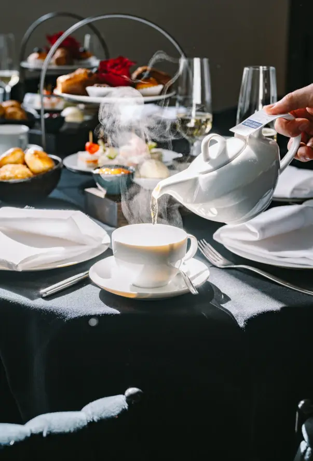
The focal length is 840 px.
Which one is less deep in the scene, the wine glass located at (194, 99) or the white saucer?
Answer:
The white saucer
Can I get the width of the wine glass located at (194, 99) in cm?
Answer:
6.9 cm
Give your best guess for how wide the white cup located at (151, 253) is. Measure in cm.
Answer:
8.3 cm
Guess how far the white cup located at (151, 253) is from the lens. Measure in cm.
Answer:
109.4 cm
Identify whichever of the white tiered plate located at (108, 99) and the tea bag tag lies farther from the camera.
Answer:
The white tiered plate
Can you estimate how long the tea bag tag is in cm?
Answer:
7.9 cm
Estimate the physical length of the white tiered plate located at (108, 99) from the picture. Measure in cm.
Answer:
22.7 cm
